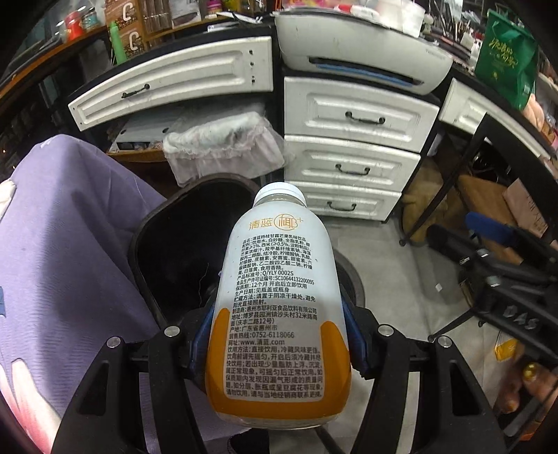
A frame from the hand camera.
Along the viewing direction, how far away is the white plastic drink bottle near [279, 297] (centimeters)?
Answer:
around 7.4 centimeters
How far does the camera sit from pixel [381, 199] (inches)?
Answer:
around 28.1 inches
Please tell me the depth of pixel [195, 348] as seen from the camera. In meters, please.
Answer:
around 0.067 meters
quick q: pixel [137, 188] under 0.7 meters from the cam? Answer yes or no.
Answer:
yes
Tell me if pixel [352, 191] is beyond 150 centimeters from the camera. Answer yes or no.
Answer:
no
